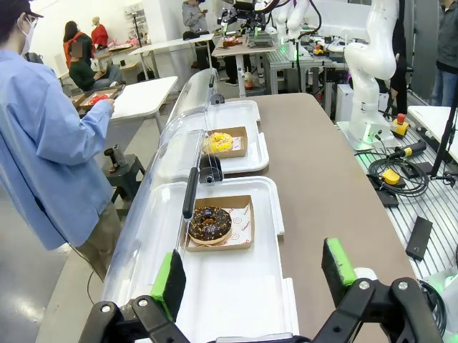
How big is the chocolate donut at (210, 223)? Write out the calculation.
True size: about 8.3 cm
Edge pixels: (189, 225), (230, 225)
Size in pixels = 230 - 189 = 41 px
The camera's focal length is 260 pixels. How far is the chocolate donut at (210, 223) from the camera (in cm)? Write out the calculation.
Distance from the camera = focal length * true size / size in pixels = 260 * 8.3 / 41 = 52.6 cm
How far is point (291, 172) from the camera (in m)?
0.662
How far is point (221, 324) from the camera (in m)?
0.370
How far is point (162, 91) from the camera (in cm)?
137.5
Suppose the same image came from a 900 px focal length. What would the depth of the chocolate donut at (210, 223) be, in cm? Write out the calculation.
Distance from the camera = focal length * true size / size in pixels = 900 * 8.3 / 41 = 182.2 cm
